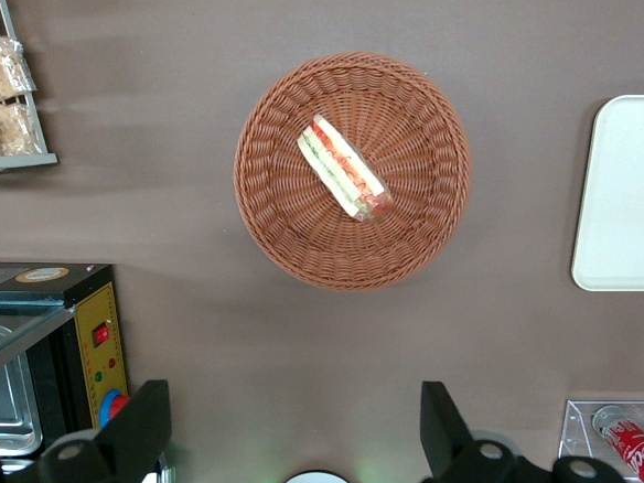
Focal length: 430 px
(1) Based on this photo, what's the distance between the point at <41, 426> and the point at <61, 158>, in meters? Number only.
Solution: 0.359
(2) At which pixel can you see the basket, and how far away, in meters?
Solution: <272, 113>, 0.533 m
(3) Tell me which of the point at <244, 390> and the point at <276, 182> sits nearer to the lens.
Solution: point at <276, 182>
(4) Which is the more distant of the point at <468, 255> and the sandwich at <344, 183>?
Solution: point at <468, 255>
